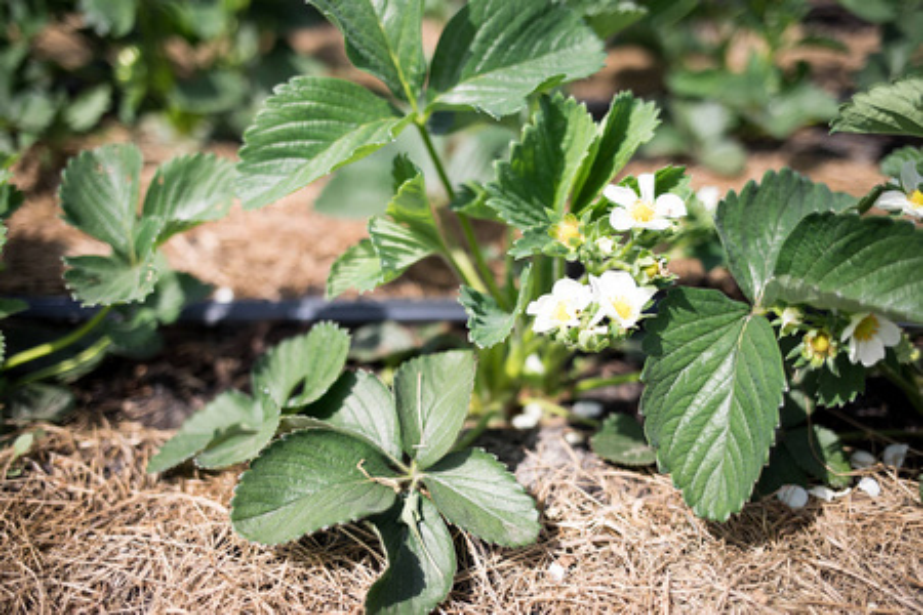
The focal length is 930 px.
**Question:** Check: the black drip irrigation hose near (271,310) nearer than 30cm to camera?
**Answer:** Nope

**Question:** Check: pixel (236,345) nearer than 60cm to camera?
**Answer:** Yep

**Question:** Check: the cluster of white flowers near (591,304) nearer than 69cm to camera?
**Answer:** Yep

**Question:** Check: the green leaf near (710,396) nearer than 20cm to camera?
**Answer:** Nope

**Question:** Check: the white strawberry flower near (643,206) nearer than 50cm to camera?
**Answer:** Yep

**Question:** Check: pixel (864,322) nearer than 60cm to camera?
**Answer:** Yep

